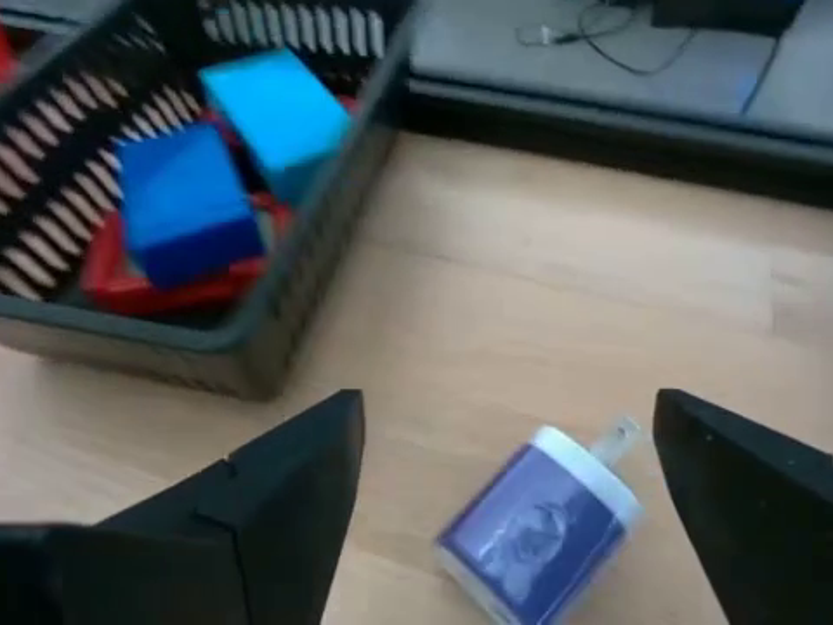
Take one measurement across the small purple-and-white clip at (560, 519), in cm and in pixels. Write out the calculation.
True size ~ 2.7 cm
Edge pixels: (504, 467), (606, 561)
Size in pixels = sqrt((606 - 504)**2 + (561 - 467)**2) = 139 px
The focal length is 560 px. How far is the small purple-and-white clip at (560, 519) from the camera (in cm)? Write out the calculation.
Depth = focal length * true size / size in pixels = 560 * 2.7 / 139 = 10.9 cm
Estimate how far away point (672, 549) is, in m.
0.133
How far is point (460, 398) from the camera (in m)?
0.160
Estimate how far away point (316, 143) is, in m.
0.176
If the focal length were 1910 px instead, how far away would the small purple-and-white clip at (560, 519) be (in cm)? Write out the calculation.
Depth = focal length * true size / size in pixels = 1910 * 2.7 / 139 = 37.1 cm
